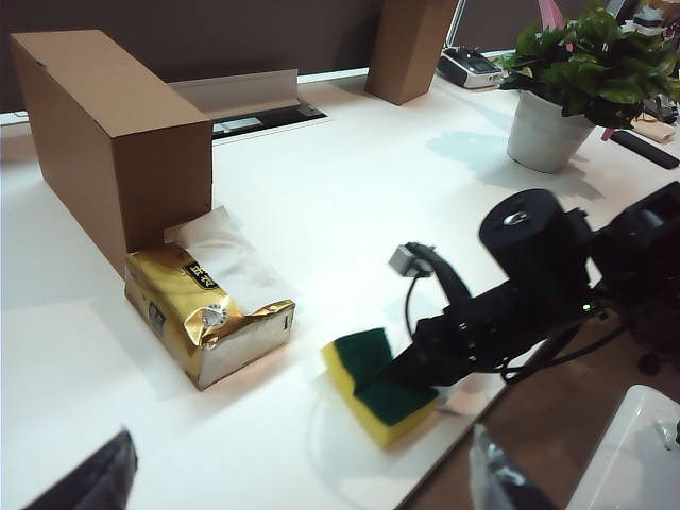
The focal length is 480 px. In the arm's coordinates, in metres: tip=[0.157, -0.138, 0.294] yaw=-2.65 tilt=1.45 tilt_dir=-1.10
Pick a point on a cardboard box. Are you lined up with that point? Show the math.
Cardboard box: pixel (123, 146)
Going straight down, the gripper lands: below the picture
Error right in the picture ≈ -0.164 m
Error up in the picture ≈ 0.316 m
Picture right, in the arm's axes = (cos(yaw), sin(yaw)) = (cos(-2.65), sin(-2.65)) = (-0.882, -0.472)
Picture up, in the arm's axes = (-sin(yaw), cos(yaw)) = (0.472, -0.882)
Move = error right × picture right + error up × picture up = -0.164 × (-0.882, -0.472) + 0.316 × (0.472, -0.882) = (0.294, -0.201) m
New position = tip + move = (0.157, -0.138) + (0.294, -0.201) = (0.451, -0.339) m
Distance to move = √(0.294² + (-0.201)²) = 0.356 m
Lined up (within 0.02 m)? 0.356 ≥ 0.02, so no
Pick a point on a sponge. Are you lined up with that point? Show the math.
Sponge: pixel (388, 408)
Going straight down, the gripper lands: below the picture
Error right in the picture ≈ 0.081 m
Error up in the picture ≈ 0.208 m
Picture right, in the arm's axes = (cos(yaw), sin(yaw)) = (cos(-2.65), sin(-2.65)) = (-0.882, -0.472)
Picture up, in the arm's axes = (-sin(yaw), cos(yaw)) = (0.472, -0.882)
Move = error right × picture right + error up × picture up = 0.081 × (-0.882, -0.472) + 0.208 × (0.472, -0.882) = (0.027, -0.222) m
New position = tip + move = (0.157, -0.138) + (0.027, -0.222) = (0.184, -0.360) m
Distance to move = √(0.027² + (-0.222)²) = 0.224 m
Lined up (within 0.02 m)? 0.224 ≥ 0.02, so no
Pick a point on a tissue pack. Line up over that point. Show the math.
Tissue pack: pixel (197, 319)
Going straight down, the gripper lands: below the picture
Error right in the picture ≈ -0.091 m
Error up in the picture ≈ 0.245 m
Picture right, in the arm's axes = (cos(yaw), sin(yaw)) = (cos(-2.65), sin(-2.65)) = (-0.882, -0.472)
Picture up, in the arm's axes = (-sin(yaw), cos(yaw)) = (0.472, -0.882)
Move = error right × picture right + error up × picture up = -0.091 × (-0.882, -0.472) + 0.245 × (0.472, -0.882) = (0.196, -0.173) m
New position = tip + move = (0.157, -0.138) + (0.196, -0.173) = (0.353, -0.311) m
Distance to move = √(0.196² + (-0.173)²) = 0.261 m
Lined up already (within 0.02 m)? 0.261 ≥ 0.02, so no
